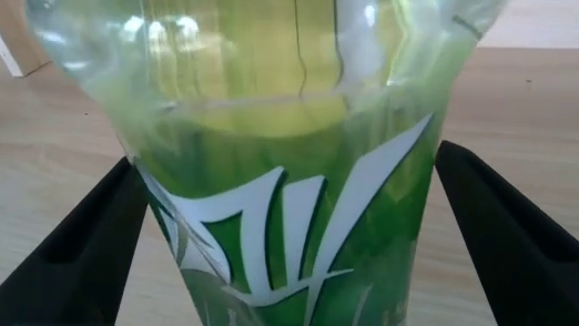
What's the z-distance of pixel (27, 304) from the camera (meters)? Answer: 0.062 m
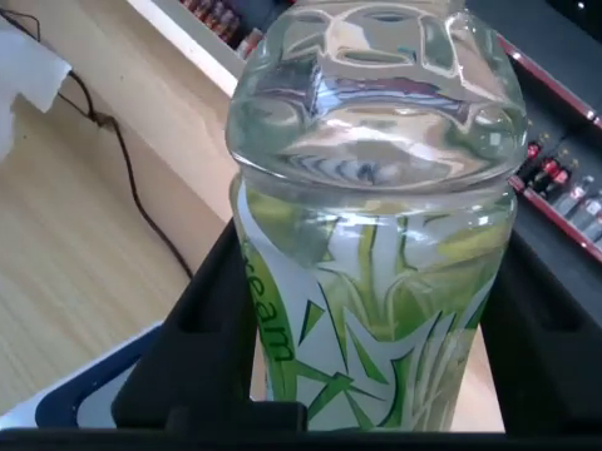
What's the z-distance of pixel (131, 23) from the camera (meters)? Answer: 0.563 m
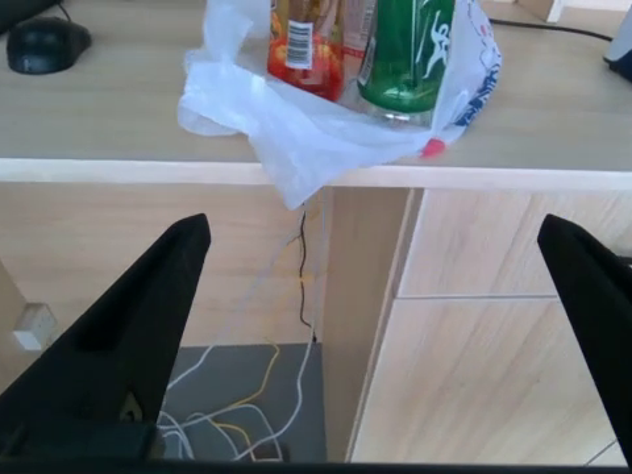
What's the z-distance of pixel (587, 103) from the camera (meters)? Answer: 0.408 m
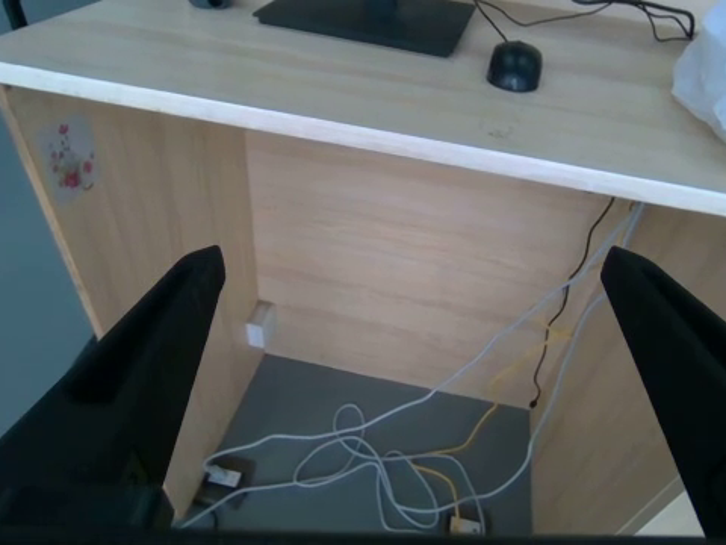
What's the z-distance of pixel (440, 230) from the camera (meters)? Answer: 0.957 m
